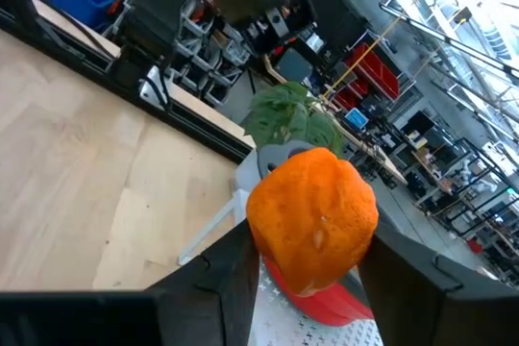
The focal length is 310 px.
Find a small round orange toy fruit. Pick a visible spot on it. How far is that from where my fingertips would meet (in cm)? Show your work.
Where the fingertips would meet: at (304, 227), depth ≈ 10.9 cm
Small round orange toy fruit: at (310, 207), depth ≈ 8.4 cm
Forward = object depth - fingertip depth = 8.4 - 10.9 = -2.5 cm
Right of the fingertips ≈ -0.1 cm
Down from the fingertips ≈ -1.0 cm
Distance = sqrt(forward^2 + right^2 + down^2) = sqrt((-2.5)^2 + (-0.1)^2 + (-1.0)^2) = 2.7 cm
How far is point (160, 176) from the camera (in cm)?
48.0
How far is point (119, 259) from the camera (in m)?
0.341
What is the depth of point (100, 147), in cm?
43.3
